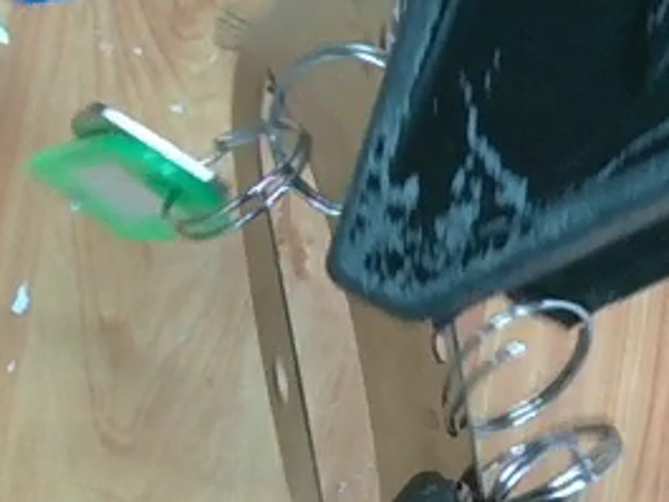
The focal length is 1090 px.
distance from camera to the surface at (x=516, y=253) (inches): 4.0
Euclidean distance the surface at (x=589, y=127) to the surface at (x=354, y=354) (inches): 8.6
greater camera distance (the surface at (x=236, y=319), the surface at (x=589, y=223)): surface at (x=236, y=319)
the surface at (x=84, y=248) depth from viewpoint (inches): 10.8
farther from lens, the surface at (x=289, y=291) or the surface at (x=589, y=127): surface at (x=289, y=291)
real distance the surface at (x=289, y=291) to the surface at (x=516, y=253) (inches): 8.0
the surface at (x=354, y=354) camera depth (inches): 12.3
